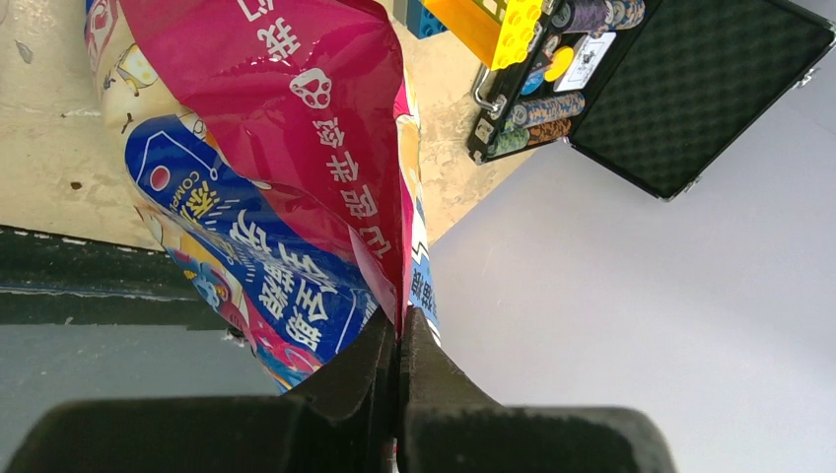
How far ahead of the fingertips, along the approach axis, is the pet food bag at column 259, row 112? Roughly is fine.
0.06 m from the fingertips.
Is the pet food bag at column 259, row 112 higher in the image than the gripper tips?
Yes.
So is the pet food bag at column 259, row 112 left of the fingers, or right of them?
Hmm, left.
